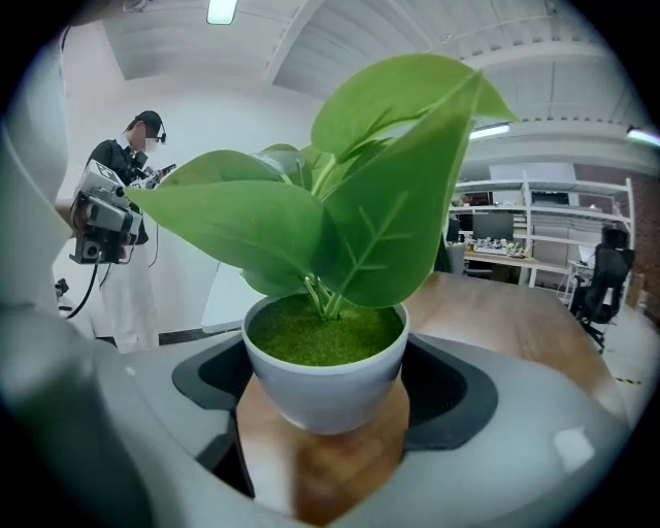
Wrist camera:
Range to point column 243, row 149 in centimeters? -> 119.1
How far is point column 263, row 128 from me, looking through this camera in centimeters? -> 124.1
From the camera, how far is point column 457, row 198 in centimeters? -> 278.9
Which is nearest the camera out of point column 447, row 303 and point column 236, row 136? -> point column 447, row 303
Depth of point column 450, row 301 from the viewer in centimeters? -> 39.3
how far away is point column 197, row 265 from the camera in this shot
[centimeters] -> 112.6
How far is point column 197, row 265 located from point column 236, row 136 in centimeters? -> 125.1
